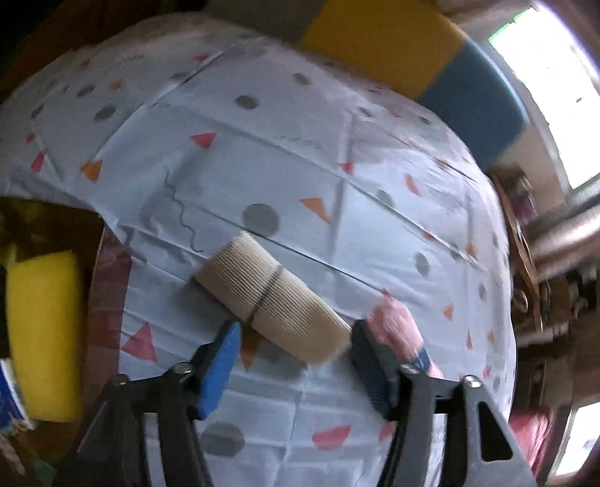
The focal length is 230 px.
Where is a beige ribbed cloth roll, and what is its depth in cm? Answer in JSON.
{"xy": [242, 276], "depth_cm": 12.9}
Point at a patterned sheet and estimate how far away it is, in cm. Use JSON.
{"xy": [192, 129], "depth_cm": 18.5}
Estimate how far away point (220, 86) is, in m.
0.220
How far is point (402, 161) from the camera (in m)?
0.313
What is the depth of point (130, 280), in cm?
12.6
